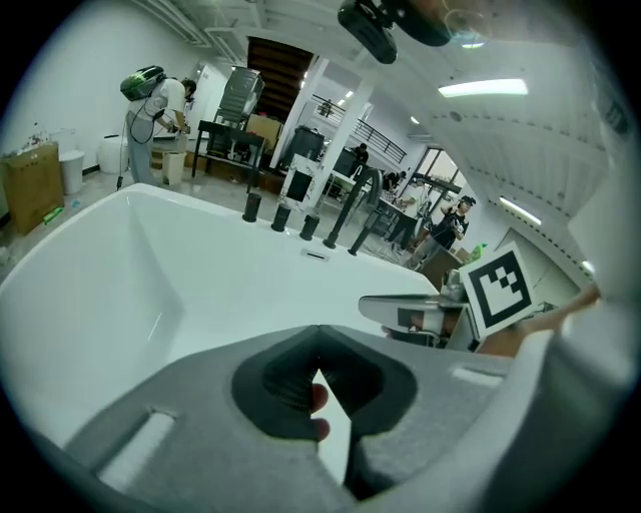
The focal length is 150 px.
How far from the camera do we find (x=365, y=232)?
1.991 ft

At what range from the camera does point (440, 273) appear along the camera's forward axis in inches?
37.83

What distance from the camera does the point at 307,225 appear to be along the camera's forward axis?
52.5 cm
